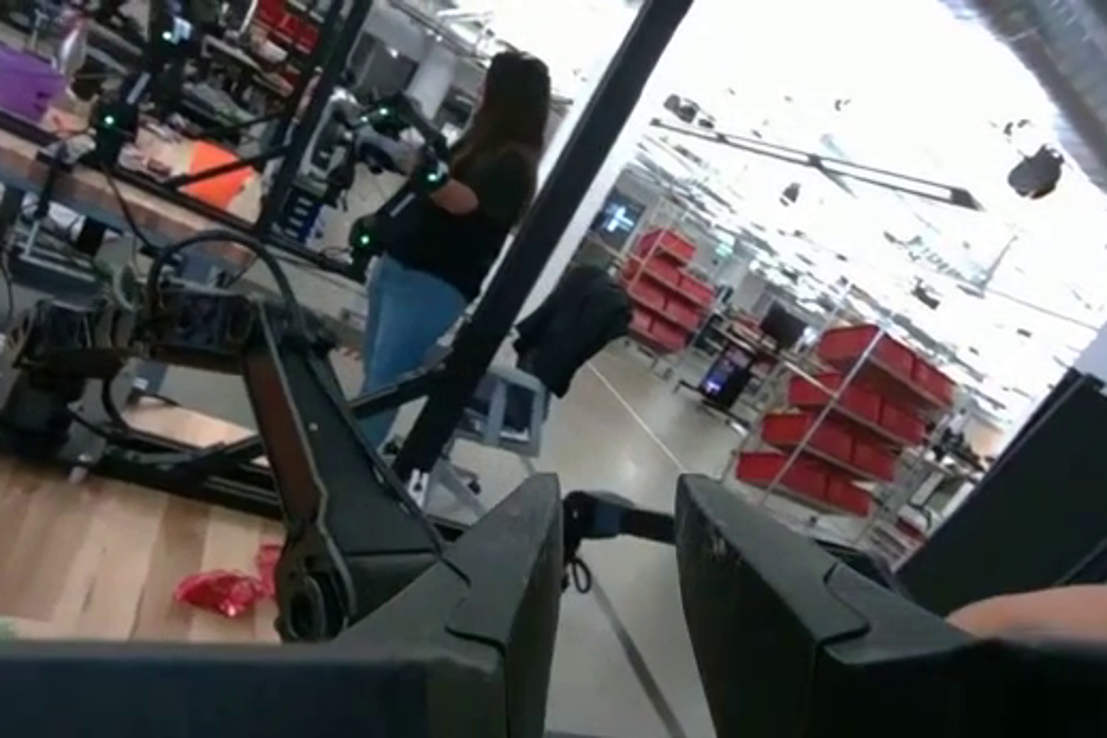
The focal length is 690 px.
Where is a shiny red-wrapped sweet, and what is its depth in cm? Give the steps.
Position in the image: (222, 594)
Edges: (182, 582), (258, 601)
Span in the image = sqrt((258 - 182)^2 + (601 - 582)^2) = 78 px
Actual span: about 6.7 cm
Distance from the camera = focal length * actual span / span in the image = 690 * 6.7 / 78 = 59.3 cm
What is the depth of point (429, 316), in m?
2.004
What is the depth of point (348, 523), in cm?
33.7
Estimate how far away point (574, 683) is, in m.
2.279
